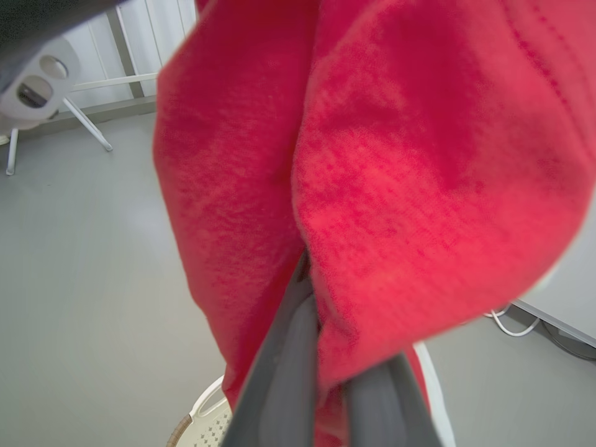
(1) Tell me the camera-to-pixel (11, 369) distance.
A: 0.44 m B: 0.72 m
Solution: B
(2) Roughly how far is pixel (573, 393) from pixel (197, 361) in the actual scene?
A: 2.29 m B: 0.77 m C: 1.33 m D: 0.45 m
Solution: B
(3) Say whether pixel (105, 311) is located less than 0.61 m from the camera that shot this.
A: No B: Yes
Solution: A
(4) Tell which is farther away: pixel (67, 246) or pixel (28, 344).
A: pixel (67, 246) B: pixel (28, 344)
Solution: A
